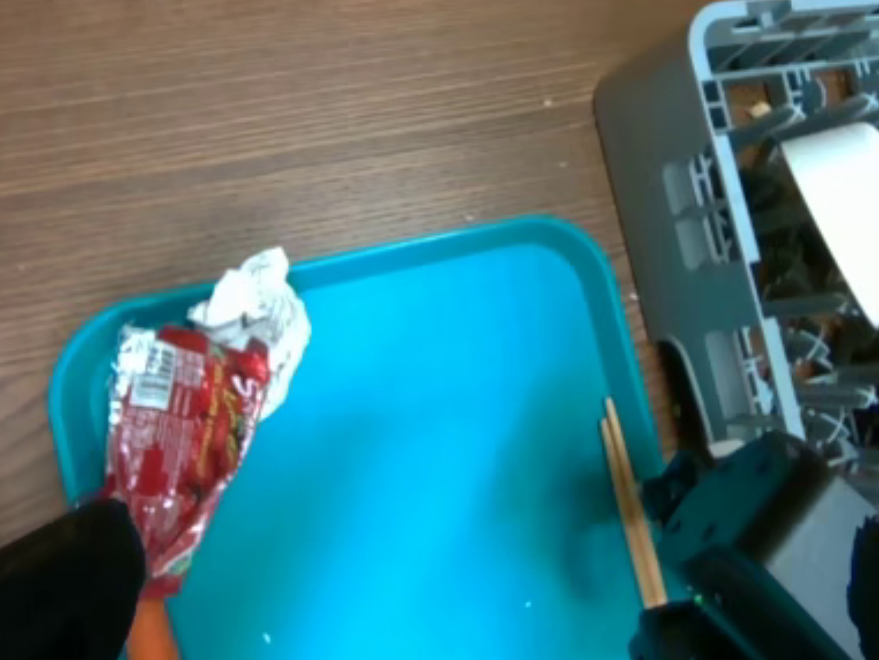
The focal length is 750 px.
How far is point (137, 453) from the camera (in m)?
0.348
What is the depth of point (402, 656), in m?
0.395
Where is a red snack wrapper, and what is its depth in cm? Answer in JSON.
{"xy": [190, 381], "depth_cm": 35.3}
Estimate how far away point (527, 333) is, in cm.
44.2
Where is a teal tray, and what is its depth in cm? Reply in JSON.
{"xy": [411, 564], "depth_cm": 40.4}
